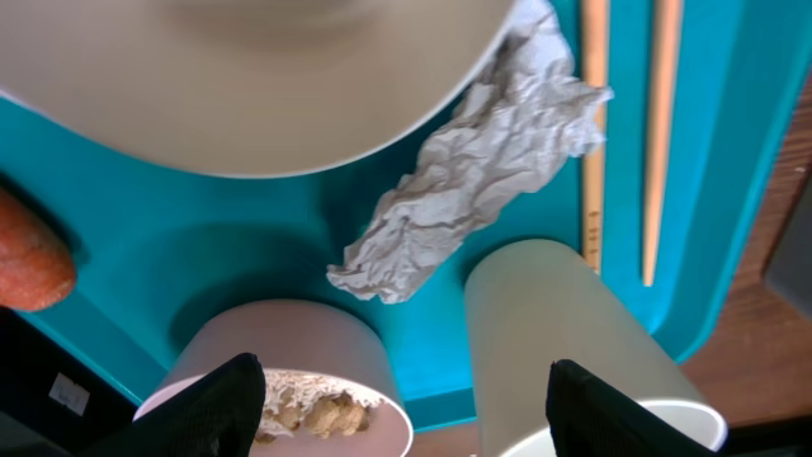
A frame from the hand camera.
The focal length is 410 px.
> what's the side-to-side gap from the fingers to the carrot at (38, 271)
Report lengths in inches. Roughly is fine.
It comes to 5 in left.
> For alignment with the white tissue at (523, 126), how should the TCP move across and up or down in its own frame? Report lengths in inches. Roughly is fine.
Move the gripper 1 in right and 2 in up.
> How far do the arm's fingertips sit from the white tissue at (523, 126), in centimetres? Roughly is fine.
roughly 8 cm
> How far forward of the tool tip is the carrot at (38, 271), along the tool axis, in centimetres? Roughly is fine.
5 cm in the pointing direction.
